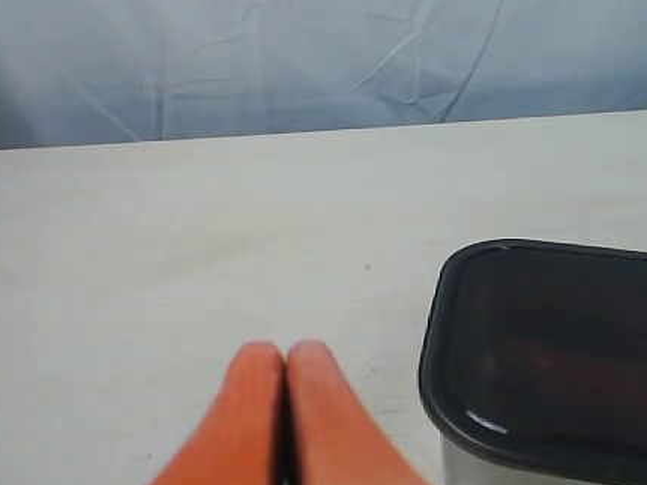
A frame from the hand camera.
Q1. So how far away from us is the sausage at (593, 380) in this picture?
(A) 15.2 cm (B) 29.6 cm (C) 7.8 cm
A1. B

Q2. Which is nearer to the camera, would you say: the point at (640, 293) or the point at (553, 191)?
(A) the point at (553, 191) (B) the point at (640, 293)
A2. B

Q3. Find the depth of the lid at (578, 290).
(A) 73.1 cm (B) 34.5 cm
A3. B

Q4. In three-dimensional space, how far apart are the sausage at (593, 380) and the lid at (578, 290)?
(A) 10.0 cm (B) 5.9 cm (C) 3.5 cm (D) 2.1 cm
A4. B

Q5. Is it the point at (502, 349) or the point at (267, 212) that's closer to the camera?
(A) the point at (502, 349) (B) the point at (267, 212)
A5. A

